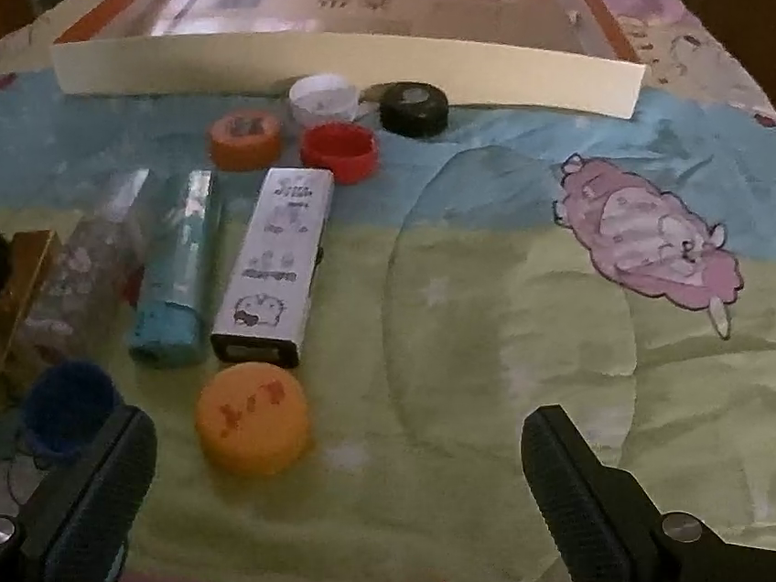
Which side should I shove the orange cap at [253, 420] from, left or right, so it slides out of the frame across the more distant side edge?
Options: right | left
left
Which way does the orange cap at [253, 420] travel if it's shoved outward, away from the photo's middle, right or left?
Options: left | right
left
